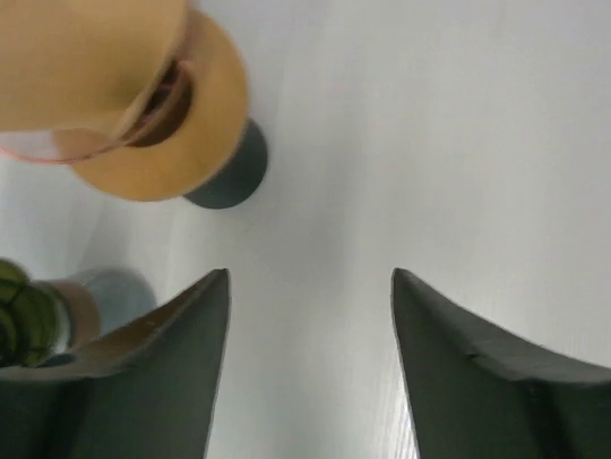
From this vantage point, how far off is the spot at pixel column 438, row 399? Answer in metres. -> 0.094
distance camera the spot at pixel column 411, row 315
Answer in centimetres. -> 12.0
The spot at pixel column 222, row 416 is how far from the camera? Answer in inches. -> 14.6
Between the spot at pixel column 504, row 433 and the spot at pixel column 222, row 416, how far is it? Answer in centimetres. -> 34.9
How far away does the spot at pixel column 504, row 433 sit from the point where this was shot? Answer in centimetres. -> 6.2
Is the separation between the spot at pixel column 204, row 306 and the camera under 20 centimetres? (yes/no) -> yes
